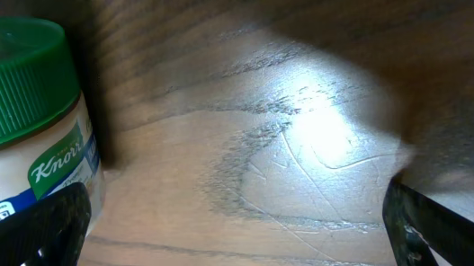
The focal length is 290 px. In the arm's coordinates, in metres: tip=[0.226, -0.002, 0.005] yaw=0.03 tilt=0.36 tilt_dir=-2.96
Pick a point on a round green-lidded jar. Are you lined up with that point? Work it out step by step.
Round green-lidded jar: pixel (22, 152)
Going straight down, the gripper lands at: (252, 169)
Gap right in the picture ≈ -0.058 m
Gap up in the picture ≈ 0.022 m
Picture right, in the arm's axes = (cos(yaw), sin(yaw)) = (cos(0.03), sin(0.03)) = (1.000, 0.030)
Picture up, in the arm's axes = (-sin(yaw), cos(yaw)) = (-0.030, 1.000)
Move = gap right * picture right + gap up * picture up = -0.058 * (1.000, 0.030) + 0.022 * (-0.030, 1.000) = (-0.059, 0.020) m
Goal = tip + move = (0.226, -0.002) + (-0.059, 0.020) = (0.167, 0.018) m
Length of the move = sqrt((-0.059)^2 + 0.020^2) = 0.062 m
Lined up (within 0.02 m)? 0.062 >= 0.02, so no
